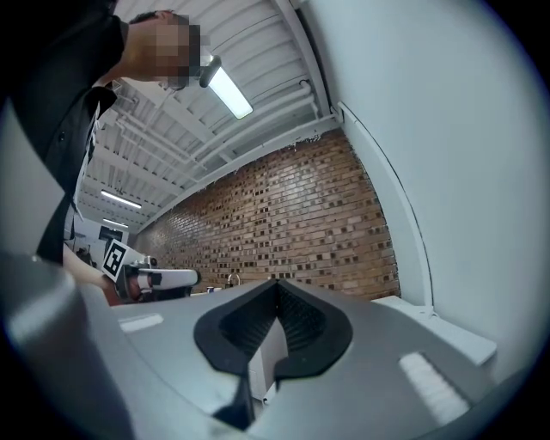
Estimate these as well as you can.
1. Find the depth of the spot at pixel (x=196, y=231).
Approximately 180 cm
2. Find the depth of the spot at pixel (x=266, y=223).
Approximately 129 cm
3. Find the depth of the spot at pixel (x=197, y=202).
Approximately 206 cm
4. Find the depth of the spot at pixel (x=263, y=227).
Approximately 129 cm
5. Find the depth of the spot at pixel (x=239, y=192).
Approximately 162 cm
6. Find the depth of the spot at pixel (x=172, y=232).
Approximately 223 cm
